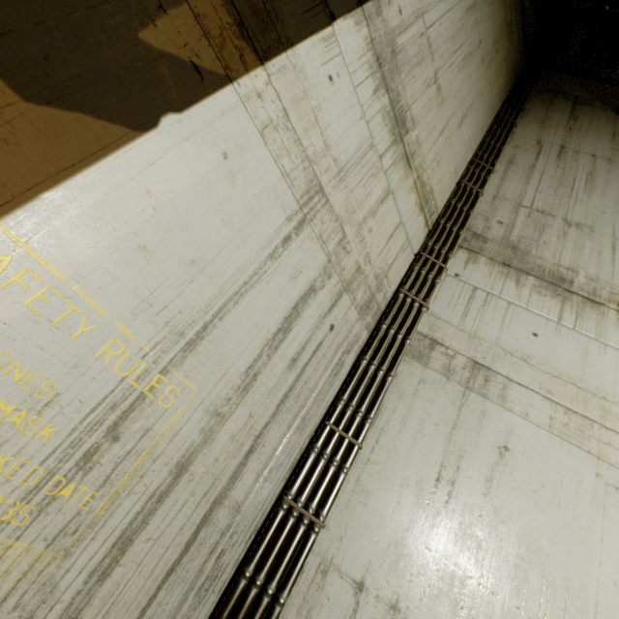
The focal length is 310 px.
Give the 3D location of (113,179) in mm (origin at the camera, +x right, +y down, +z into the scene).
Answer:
(-823, -547, 1301)

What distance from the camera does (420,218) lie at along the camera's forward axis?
10.9ft

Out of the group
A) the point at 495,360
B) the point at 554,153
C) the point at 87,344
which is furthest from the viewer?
the point at 554,153

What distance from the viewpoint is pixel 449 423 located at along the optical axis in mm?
2432

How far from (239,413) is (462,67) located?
480 cm

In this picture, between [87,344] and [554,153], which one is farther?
[554,153]

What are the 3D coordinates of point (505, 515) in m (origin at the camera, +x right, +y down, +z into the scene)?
(1.34, 1.41, 2.12)

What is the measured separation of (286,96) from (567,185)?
13.7 ft

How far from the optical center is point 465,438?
238 centimetres

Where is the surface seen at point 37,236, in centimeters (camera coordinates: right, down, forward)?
(-100, -27, 114)

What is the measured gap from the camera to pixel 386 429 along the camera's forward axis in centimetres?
239

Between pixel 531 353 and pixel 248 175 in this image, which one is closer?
pixel 248 175

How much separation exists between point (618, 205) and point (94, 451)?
5802mm

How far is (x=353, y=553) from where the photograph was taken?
1.98 metres

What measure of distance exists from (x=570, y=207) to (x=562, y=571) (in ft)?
12.7

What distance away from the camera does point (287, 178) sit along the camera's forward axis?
1.98 metres

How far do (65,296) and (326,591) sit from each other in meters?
2.17

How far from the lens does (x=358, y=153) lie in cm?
248

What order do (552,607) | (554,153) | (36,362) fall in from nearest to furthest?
1. (36,362)
2. (552,607)
3. (554,153)

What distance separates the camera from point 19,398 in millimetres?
1139

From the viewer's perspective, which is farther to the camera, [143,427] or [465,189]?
[465,189]

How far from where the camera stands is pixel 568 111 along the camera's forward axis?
17.0 feet

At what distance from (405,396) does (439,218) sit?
7.05ft
